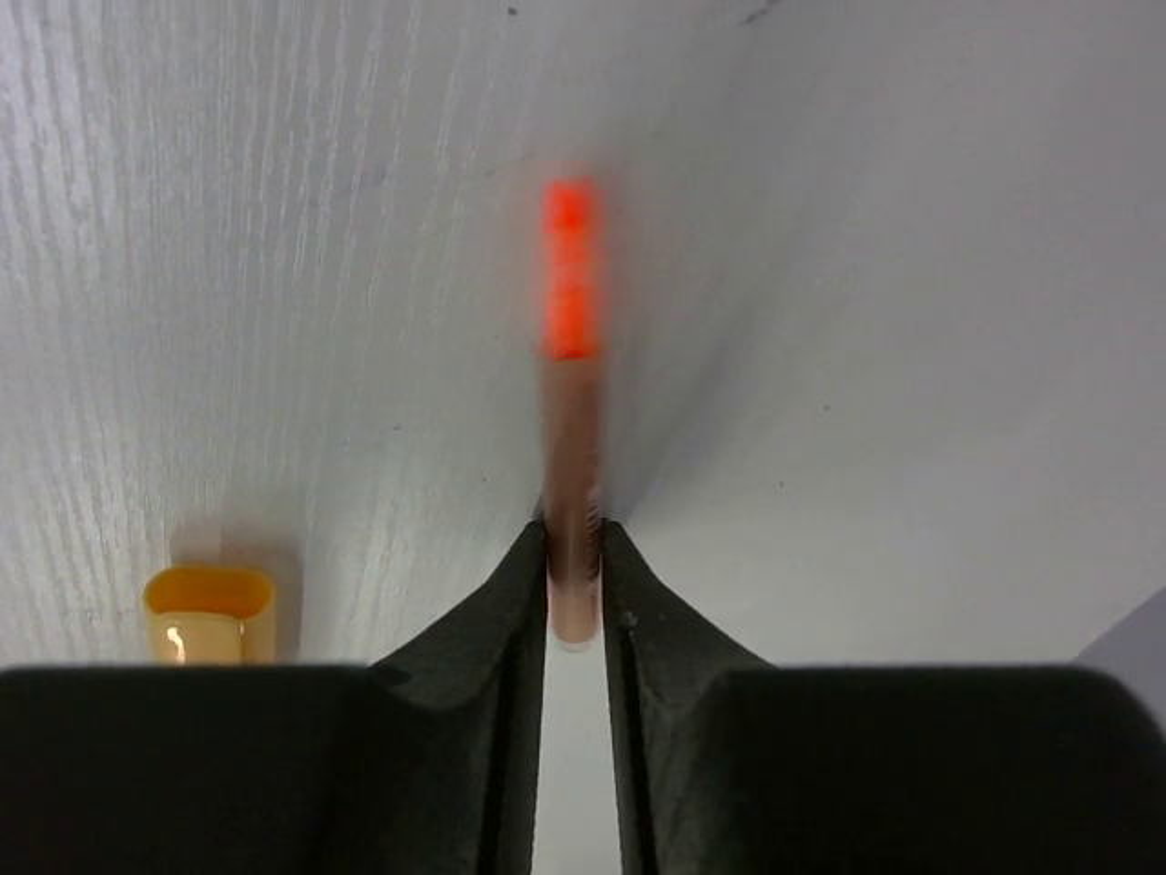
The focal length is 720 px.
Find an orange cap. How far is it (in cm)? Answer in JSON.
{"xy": [572, 210], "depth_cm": 10.7}
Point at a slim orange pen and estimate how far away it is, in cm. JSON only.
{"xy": [572, 356], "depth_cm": 12.4}
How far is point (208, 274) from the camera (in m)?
0.106
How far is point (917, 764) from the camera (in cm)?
3.2
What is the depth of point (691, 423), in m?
0.138
